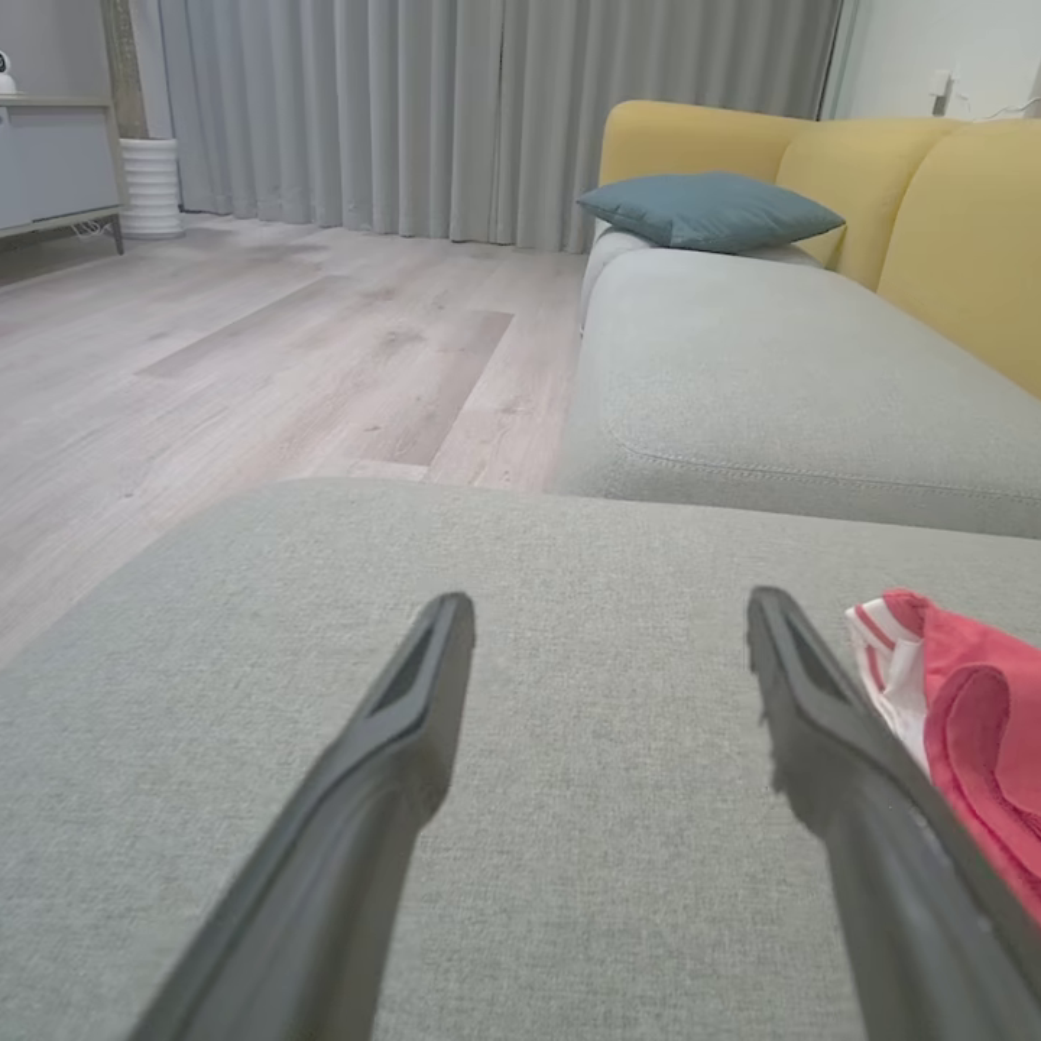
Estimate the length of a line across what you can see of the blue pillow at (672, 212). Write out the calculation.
Actual size ≈ 60.1 cm
Edges: (586, 212), (833, 212)
Apparent size = 833 - 586 = 247 px
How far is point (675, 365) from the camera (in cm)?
75.7
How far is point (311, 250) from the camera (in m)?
2.953
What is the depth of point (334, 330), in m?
1.981
